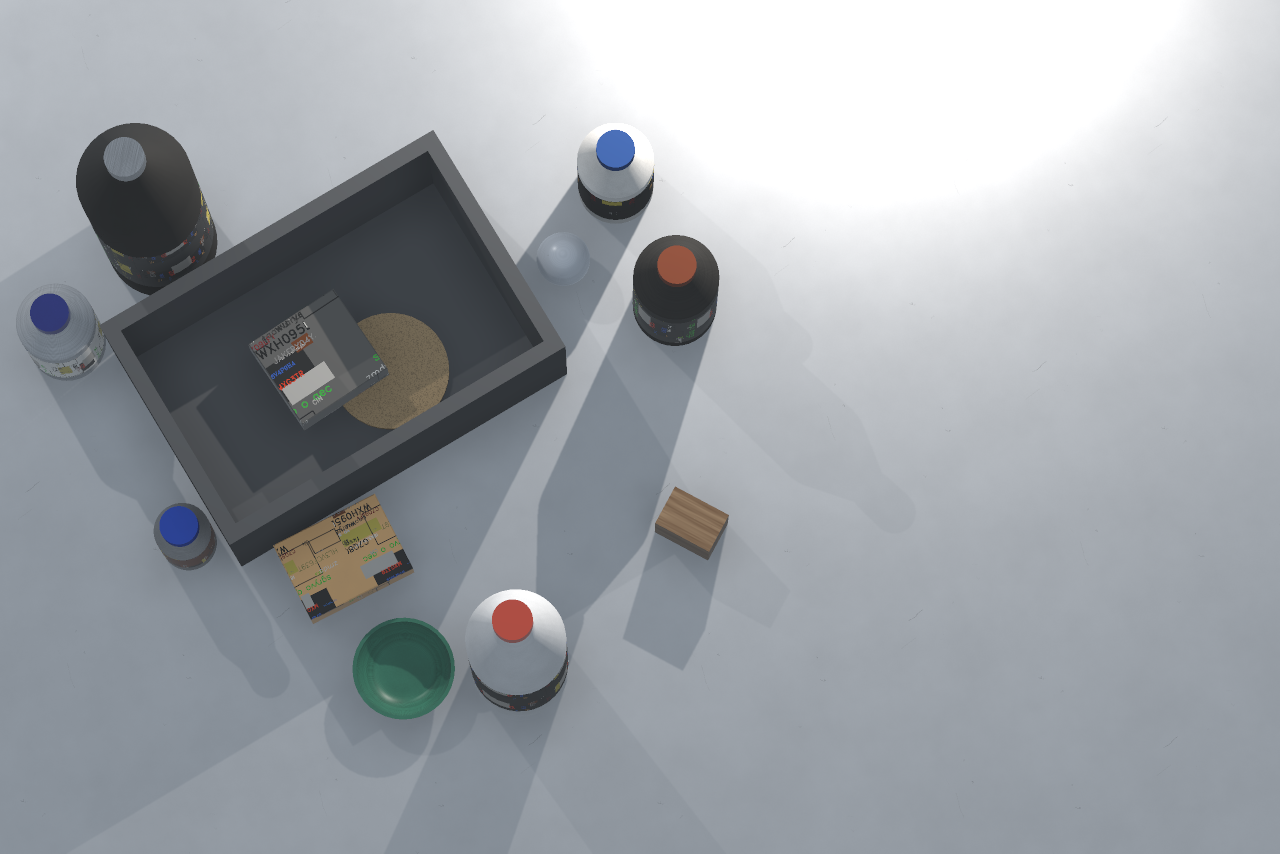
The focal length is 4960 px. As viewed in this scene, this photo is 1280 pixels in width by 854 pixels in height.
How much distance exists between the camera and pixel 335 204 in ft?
12.63

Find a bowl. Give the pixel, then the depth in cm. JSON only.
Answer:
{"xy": [403, 668], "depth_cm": 390.6}

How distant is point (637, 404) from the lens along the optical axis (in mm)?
3946

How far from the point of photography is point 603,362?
3952 millimetres

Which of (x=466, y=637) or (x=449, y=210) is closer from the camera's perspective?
(x=466, y=637)

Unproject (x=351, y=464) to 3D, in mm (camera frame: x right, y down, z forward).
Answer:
(-222, 29, 3816)

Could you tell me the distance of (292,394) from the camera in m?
3.91

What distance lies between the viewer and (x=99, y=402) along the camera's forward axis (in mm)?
3945

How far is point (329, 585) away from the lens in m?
3.89

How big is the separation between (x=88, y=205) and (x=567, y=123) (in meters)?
0.45

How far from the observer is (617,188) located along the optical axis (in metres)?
3.87

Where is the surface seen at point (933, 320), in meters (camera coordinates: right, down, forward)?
(0.234, -0.085, 3.959)

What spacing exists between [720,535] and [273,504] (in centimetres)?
36.1

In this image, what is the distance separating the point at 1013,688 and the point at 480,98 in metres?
0.64

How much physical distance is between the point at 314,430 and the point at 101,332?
0.18 meters

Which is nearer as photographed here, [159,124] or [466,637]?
[466,637]

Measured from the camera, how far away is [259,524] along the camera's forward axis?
380.8 cm
